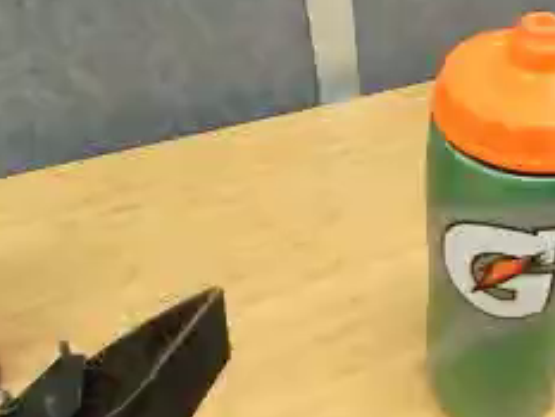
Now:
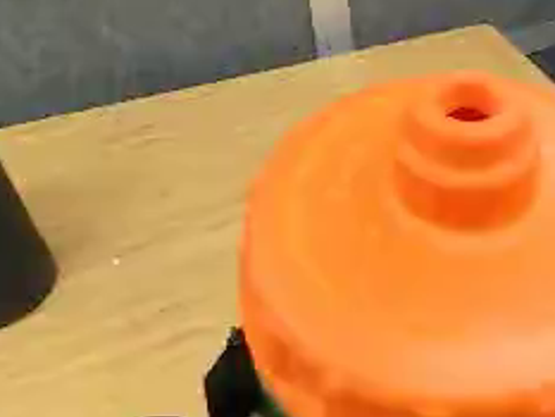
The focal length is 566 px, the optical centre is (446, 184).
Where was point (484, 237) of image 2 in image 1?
moved
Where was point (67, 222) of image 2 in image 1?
[13, 311]
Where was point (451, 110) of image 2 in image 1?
moved
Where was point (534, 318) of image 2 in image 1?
moved
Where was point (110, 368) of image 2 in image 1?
out of view
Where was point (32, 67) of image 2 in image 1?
out of view
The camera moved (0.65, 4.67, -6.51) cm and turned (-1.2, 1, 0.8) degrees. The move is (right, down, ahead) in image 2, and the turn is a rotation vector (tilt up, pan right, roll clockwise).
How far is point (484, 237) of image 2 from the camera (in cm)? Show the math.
Same point in image 1: it moved, so can't triangulate
Depth by eye ≈ 7.3 cm
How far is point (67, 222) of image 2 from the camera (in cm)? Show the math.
Same point in image 1: (13, 311)
Lens distortion: small
Without the rotation = (13, 311) rotated by (1.2, -1, -0.8) degrees = (1, 306)
Parallax in y = 306 − 222 = 84 px
Pixels from centre = 306 − 184 = 122 px
Depth = (focal length × move down − pixels from centre × move ahead) ÷ parallax = (566 × 4.67 − 122 × (-6.51)) ÷ 84 = (2643.22 − (-794.22)) ÷ 84 = 3437.44 ÷ 84 = 40.9 cm
